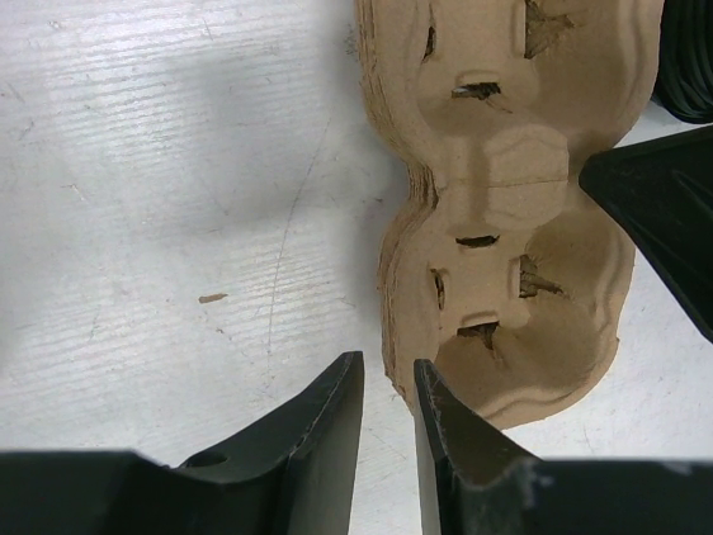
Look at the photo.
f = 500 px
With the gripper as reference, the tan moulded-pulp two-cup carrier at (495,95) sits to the right.
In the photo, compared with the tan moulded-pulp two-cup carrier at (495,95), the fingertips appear lower.
